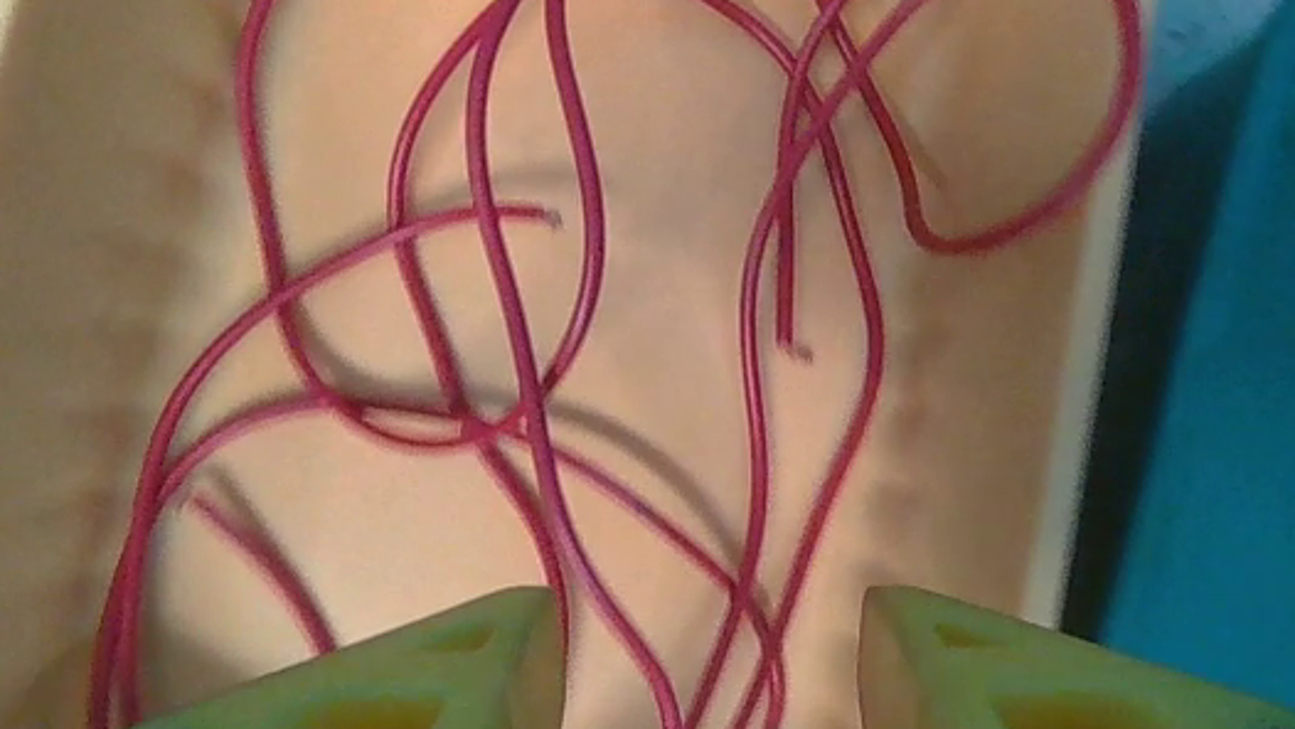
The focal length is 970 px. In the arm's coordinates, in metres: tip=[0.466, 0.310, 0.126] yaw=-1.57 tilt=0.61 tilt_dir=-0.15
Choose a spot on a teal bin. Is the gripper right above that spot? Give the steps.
Teal bin: at (1281, 538)
Where the gripper would land: (656, 526)
Gap right in the picture ~ 0.134 m
Gap up in the picture ~ -0.006 m
Picture right, in the arm's axes = (cos(yaw), sin(yaw)) = (cos(-1.57), sin(-1.57)) = (0.001, -1.000)
Picture up, in the arm's axes = (-sin(yaw), cos(yaw)) = (1.000, 0.001)
Move = gap right * picture right + gap up * picture up = 0.134 * (0.001, -1.000) + (-0.006) * (1.000, 0.001) = (-0.006, -0.134) m
Target = tip + move = (0.466, 0.310) + (-0.006, -0.134) = (0.460, 0.176) m
Distance to move = sqrt((-0.006)**2 + (-0.134)**2) = 0.134 m
Lined up (within 0.02 m)? 0.134 >= 0.02, so no
